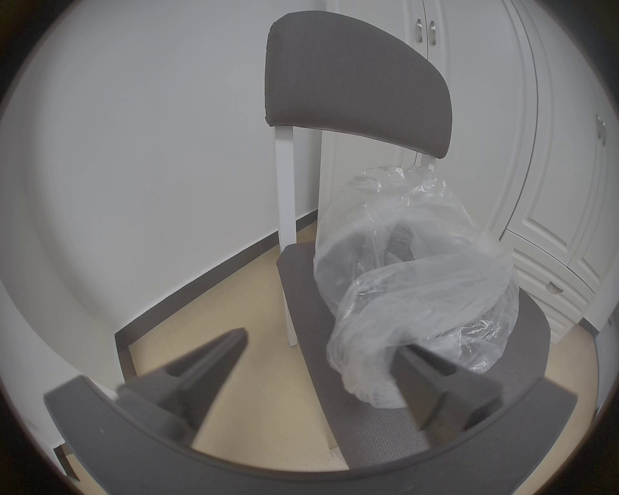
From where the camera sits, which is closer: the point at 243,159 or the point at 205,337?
the point at 205,337

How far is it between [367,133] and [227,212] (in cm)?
63.9

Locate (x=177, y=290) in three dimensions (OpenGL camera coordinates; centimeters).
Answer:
(-54.8, -17.8, -57.5)

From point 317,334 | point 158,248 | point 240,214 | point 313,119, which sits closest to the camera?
point 317,334

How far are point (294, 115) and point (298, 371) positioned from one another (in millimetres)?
621

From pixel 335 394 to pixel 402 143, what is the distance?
36.6cm

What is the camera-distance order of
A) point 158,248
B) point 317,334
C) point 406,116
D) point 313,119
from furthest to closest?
point 158,248
point 406,116
point 313,119
point 317,334

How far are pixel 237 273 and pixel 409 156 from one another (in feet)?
2.983

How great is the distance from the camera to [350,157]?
24.52 inches

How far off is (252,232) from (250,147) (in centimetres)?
40.9

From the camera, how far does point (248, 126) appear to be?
0.575 meters

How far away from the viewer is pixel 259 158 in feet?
2.264

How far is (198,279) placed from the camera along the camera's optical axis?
0.648m

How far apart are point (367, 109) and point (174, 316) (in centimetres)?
90.5

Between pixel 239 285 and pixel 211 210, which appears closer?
pixel 211 210

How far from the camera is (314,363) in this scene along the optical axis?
0.407ft

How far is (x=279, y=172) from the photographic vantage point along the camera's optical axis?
8.44 inches

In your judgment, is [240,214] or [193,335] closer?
[193,335]

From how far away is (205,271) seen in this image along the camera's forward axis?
673 millimetres

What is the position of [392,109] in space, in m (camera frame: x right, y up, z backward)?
(0.129, 0.214, -0.193)

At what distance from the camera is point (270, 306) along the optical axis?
0.661m

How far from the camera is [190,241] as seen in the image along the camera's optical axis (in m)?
0.574

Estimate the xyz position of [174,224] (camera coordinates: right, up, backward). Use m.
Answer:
(-0.487, 0.087, -0.503)
